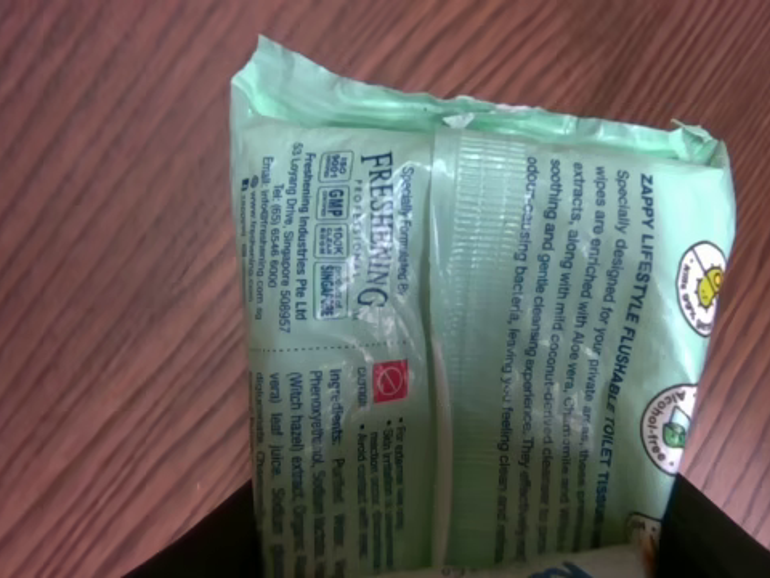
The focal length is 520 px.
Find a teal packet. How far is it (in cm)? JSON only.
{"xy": [483, 243], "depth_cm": 6.8}
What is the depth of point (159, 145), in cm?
17.8
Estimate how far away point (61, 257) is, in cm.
17.3
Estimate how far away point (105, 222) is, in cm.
17.5
